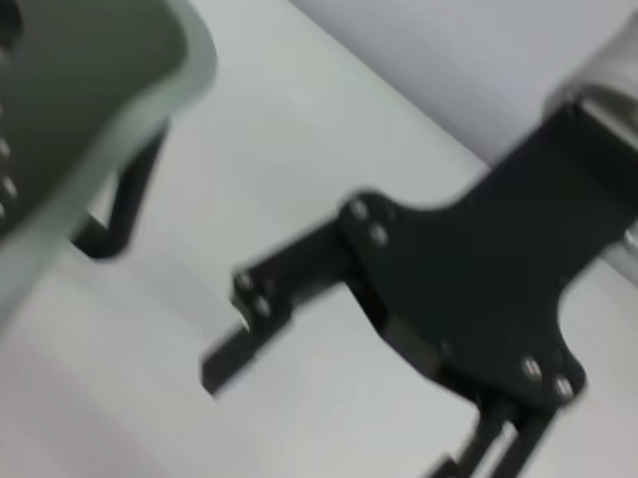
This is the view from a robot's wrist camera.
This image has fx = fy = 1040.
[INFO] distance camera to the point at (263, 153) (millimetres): 676
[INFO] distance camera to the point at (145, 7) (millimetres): 314
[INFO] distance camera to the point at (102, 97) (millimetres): 331
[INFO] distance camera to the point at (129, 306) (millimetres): 504
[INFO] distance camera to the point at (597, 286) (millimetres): 825
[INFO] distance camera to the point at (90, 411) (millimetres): 444
